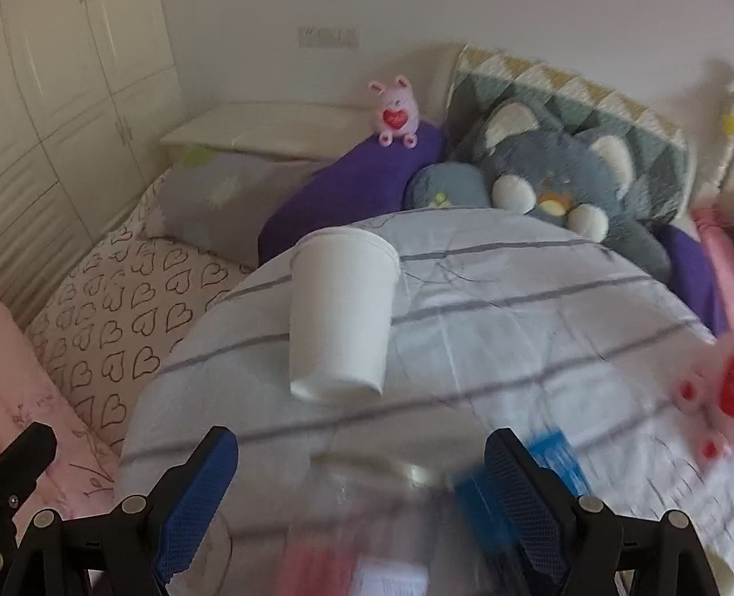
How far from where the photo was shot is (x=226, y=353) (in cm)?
23.8

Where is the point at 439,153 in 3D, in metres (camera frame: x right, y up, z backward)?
(0.184, 0.372, -0.838)

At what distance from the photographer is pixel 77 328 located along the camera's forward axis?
806mm

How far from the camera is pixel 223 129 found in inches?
46.74

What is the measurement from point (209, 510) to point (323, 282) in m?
0.143

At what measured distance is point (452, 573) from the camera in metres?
0.145

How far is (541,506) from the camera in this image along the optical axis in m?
0.069

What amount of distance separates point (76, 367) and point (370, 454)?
0.961 m

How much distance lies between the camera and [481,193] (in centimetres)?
74.1

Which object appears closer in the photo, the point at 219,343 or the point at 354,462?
the point at 354,462

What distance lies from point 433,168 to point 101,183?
1.550m

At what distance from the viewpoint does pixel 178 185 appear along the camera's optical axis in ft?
3.282

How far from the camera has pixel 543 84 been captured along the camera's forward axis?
0.705 meters

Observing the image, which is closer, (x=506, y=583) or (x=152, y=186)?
(x=506, y=583)

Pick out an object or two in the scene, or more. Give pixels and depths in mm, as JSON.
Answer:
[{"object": "small pink toy", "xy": [398, 113], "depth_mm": 724}, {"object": "blue can", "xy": [560, 458], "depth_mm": 132}, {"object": "white paper cup", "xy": [340, 313], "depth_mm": 195}, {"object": "striped cloth", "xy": [538, 313], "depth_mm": 261}, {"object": "grey cat cushion", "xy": [567, 176], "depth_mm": 655}, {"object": "purple pillow", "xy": [360, 181], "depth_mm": 664}]

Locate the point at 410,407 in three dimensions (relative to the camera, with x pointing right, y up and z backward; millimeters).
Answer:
(28, -68, -212)

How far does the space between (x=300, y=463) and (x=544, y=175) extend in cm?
75.0

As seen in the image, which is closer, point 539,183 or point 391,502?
point 391,502
